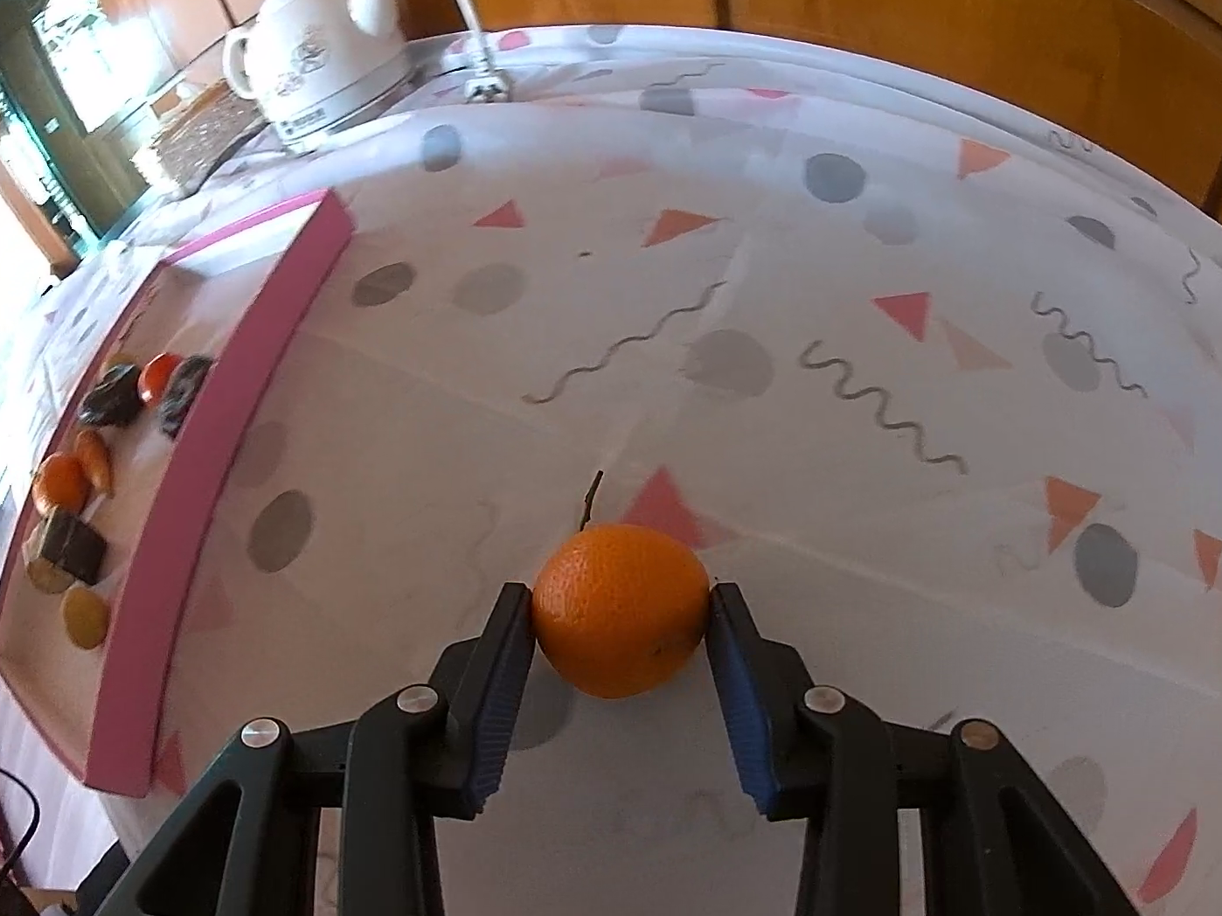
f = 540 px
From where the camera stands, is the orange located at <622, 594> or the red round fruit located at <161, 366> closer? Measured from the camera, the closer of the orange located at <622, 594> and the red round fruit located at <161, 366> is the orange.
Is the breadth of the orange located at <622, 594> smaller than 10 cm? Yes
